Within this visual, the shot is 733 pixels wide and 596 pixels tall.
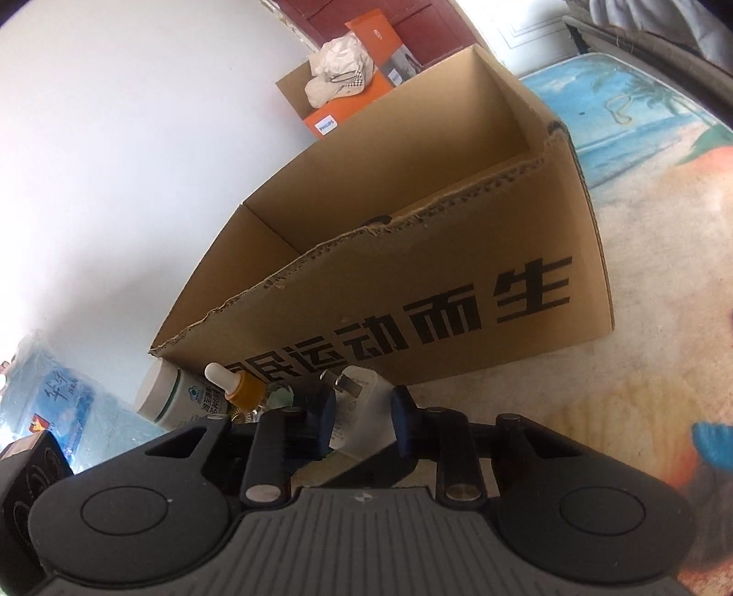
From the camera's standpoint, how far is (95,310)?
25.61 inches

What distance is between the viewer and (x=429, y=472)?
0.472 feet

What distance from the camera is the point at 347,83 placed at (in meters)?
1.028

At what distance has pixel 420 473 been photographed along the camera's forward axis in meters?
0.146

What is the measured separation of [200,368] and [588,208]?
252 millimetres

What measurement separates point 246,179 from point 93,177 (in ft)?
1.742

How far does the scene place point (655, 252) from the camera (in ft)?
0.439

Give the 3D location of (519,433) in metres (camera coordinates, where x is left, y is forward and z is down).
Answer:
(-0.039, 0.077, 0.030)

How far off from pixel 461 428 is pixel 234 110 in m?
1.355

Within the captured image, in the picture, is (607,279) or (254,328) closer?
(607,279)

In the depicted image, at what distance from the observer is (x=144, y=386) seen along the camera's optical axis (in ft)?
0.728

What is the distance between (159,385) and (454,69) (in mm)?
326

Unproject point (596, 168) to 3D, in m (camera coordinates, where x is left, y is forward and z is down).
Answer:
(-0.172, 0.194, -0.107)

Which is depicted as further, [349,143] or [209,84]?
[209,84]

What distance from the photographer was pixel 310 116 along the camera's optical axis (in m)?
1.196

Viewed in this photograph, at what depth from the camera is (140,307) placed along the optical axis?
2.450ft

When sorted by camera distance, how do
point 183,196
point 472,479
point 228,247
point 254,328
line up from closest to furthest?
point 472,479 → point 254,328 → point 228,247 → point 183,196

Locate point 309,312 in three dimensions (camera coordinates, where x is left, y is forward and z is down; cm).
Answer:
(2.4, 15.1, -0.1)

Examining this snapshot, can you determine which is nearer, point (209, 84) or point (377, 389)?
point (377, 389)

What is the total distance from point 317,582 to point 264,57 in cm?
176.6

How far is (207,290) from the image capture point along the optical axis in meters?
0.300

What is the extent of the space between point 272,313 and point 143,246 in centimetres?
84.1

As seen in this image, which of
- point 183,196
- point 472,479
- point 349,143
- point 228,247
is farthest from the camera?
point 183,196
